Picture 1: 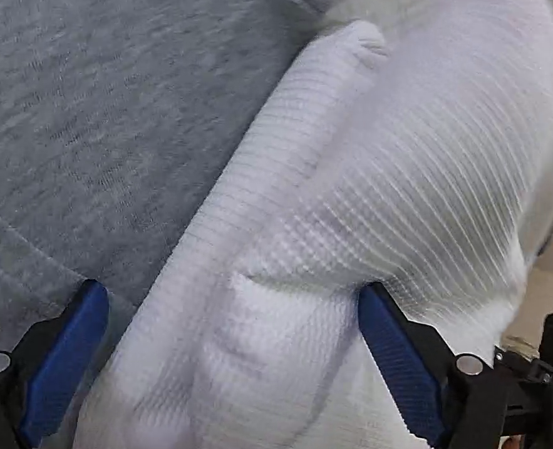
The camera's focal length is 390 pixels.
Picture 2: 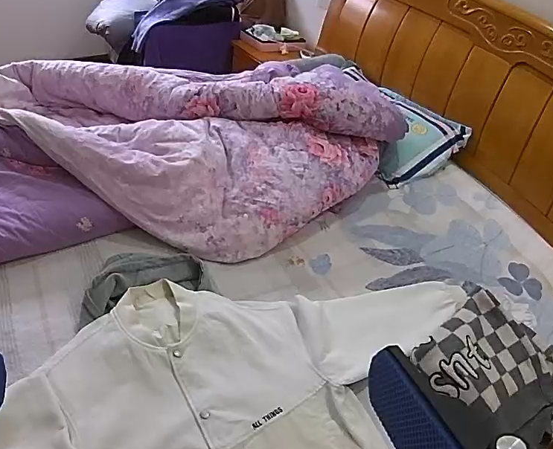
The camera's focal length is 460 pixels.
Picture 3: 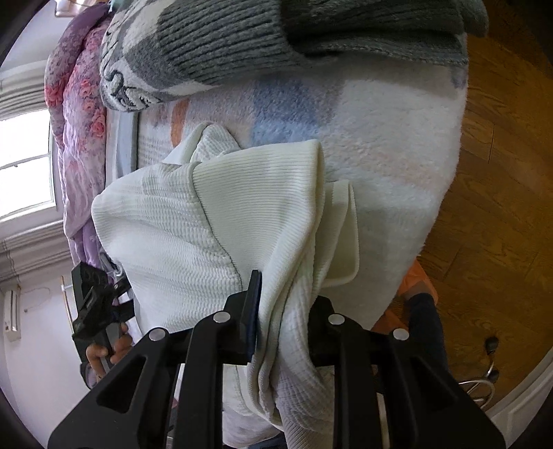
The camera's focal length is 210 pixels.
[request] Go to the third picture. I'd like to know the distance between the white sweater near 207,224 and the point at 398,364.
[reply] Approx. 0.12 meters
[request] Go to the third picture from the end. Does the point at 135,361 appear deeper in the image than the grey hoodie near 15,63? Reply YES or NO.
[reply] YES
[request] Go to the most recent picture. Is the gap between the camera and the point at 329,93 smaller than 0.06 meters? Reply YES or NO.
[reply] NO
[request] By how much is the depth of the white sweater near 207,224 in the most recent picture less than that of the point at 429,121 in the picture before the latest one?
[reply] 1.41 meters
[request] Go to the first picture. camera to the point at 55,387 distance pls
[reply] Approx. 0.07 meters
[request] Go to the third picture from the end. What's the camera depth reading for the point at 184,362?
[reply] Approx. 0.10 meters
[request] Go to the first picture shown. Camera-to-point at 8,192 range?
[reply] Approx. 0.07 meters
